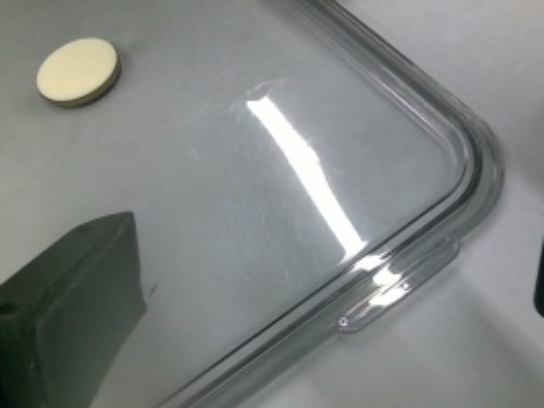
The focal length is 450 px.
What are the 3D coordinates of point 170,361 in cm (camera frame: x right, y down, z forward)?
(-2.8, 4.4, 12.8)

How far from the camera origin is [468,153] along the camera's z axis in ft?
0.46

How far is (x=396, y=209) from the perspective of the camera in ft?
0.45

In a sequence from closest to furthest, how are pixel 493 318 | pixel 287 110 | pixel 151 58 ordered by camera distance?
pixel 493 318, pixel 287 110, pixel 151 58

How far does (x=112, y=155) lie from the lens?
170 mm

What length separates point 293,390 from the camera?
11.8 cm

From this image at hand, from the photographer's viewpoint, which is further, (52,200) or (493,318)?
(52,200)

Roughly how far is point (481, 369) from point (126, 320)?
0.283 feet

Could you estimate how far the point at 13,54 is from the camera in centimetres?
21.2

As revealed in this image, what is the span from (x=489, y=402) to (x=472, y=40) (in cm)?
12.7

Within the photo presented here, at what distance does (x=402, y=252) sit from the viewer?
0.424 ft

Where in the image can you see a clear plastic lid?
(202, 161)

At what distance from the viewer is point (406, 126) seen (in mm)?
150

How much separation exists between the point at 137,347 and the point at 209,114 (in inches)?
3.39

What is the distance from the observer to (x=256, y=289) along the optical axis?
5.24 inches

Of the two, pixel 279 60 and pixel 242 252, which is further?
pixel 279 60

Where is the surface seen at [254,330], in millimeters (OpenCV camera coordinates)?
(-5, 36, 127)

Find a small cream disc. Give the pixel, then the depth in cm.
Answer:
(77, 71), 19.0 cm

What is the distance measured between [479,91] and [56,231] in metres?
0.15
